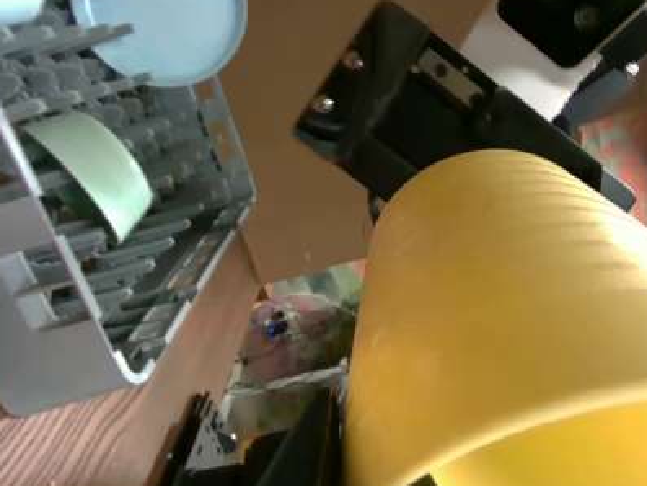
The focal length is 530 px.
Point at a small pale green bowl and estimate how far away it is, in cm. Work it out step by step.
Position in the image: (79, 141)
Edges: (50, 118), (135, 225)
Size in pixels = sqrt((135 - 50)^2 + (225 - 118)^2) = 137 px
True size ≈ 10.0 cm
Distance = focal length * true size / size in pixels = 530 * 10.0 / 137 = 38.7 cm
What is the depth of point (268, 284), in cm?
110.0
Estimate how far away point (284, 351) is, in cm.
293.9
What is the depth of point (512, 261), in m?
0.074
